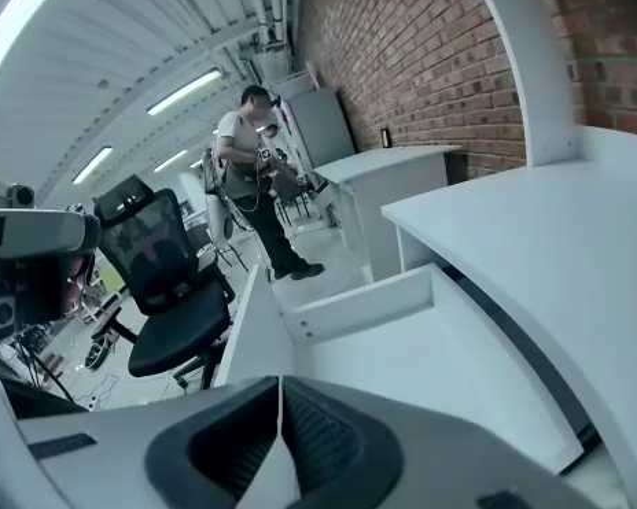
I need to know if the spot at pixel (261, 288) is closer than 60 centimeters to the camera.
A. Yes
B. No
A
Say how far the spot at pixel (457, 173) is from the spot at pixel (194, 124).
A. 431.4 centimeters
B. 1490.6 centimeters
C. 801.9 centimeters
A
Could you work out the distance between the spot at pixel (261, 288) and the spot at pixel (407, 277)?
A. 78.5 centimeters
B. 26.0 centimeters
C. 45.2 centimeters
D. 15.0 centimeters
B
Camera distance of the spot at pixel (332, 118)?
A. 106.7 centimeters
B. 52.7 centimeters
C. 215.9 centimeters
C
